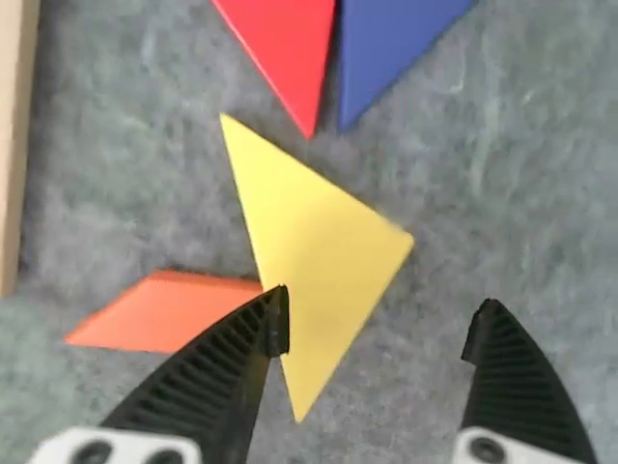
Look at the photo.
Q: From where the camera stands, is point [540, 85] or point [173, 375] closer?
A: point [173, 375]
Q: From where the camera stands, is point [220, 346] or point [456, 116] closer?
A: point [220, 346]
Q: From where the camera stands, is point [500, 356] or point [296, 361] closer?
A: point [500, 356]
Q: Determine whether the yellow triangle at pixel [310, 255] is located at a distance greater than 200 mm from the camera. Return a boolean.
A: False
